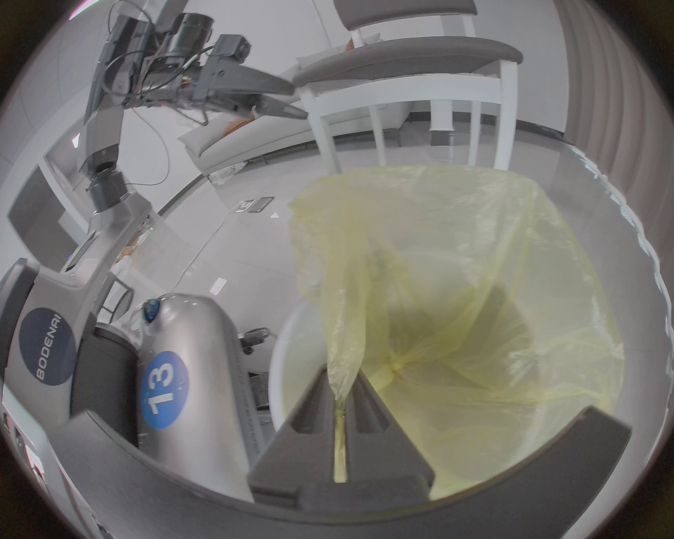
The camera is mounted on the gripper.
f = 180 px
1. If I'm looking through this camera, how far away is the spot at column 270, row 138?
1139 mm.
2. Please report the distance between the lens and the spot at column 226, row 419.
134 mm.
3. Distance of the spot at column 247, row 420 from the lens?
154 mm.
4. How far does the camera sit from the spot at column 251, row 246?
701 mm.
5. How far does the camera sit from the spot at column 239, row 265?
644 mm.
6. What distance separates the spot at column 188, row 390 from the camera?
139 mm.
